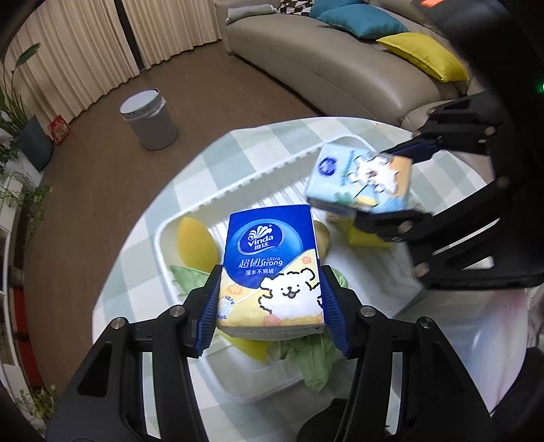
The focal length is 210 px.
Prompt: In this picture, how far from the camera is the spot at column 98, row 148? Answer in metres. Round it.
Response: roughly 1.06 metres

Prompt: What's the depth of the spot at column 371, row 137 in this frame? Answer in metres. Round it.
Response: roughly 0.28 metres

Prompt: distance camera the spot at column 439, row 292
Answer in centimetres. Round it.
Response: roughly 17 centimetres

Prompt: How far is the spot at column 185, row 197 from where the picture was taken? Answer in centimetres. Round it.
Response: roughly 25 centimetres

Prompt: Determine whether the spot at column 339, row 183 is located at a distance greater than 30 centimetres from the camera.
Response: no

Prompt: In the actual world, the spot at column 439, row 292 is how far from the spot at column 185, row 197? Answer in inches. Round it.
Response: roughly 13 inches

